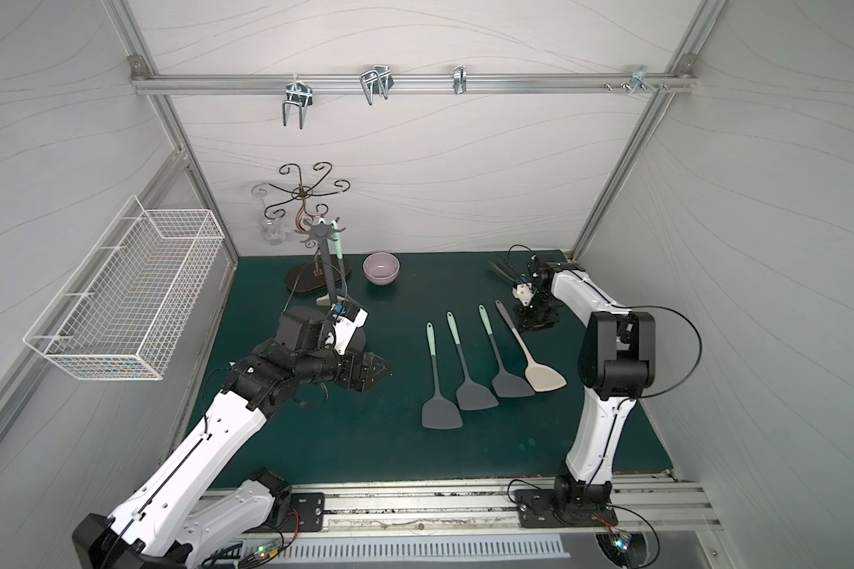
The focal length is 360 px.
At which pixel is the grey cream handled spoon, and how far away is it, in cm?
(533, 372), 95.7 cm
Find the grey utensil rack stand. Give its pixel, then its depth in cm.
(324, 233), 71.9 cm
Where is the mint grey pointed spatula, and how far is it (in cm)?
(335, 236), 75.7 cm
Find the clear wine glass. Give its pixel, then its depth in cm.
(271, 227), 101.3 cm
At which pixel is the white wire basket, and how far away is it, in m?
(119, 312), 0.692 m
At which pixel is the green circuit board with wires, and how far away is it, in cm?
(215, 566), 68.1 cm
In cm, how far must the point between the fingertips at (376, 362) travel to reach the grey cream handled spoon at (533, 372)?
48.3
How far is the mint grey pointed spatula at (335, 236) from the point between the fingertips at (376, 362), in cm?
27.4
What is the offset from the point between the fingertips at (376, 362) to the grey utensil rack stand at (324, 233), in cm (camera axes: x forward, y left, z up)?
0.8, 10.4, 25.6
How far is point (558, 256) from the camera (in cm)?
125.1
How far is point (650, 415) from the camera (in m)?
0.94
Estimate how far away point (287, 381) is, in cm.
51.1
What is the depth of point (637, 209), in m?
0.98
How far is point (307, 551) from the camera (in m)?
0.71
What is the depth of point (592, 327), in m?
0.58
